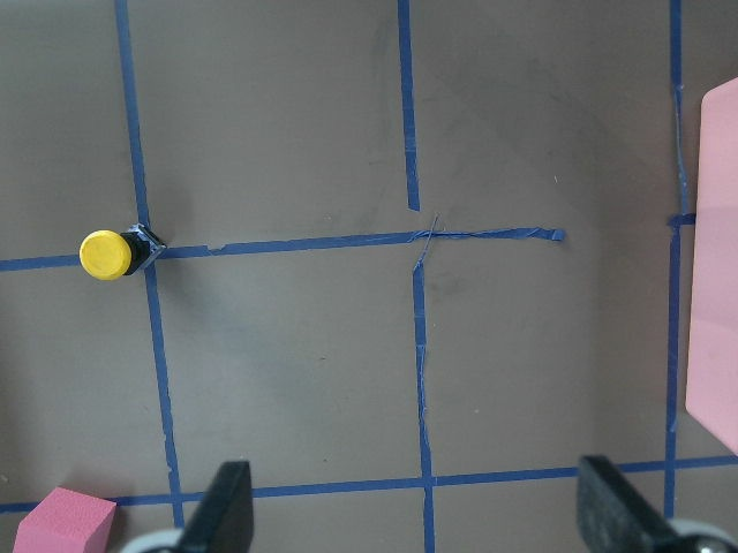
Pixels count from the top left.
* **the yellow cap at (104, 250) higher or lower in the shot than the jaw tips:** higher
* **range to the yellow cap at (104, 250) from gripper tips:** 334 mm
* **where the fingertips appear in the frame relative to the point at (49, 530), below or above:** above
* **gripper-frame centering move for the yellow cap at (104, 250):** left by 216 mm, then up by 53 mm
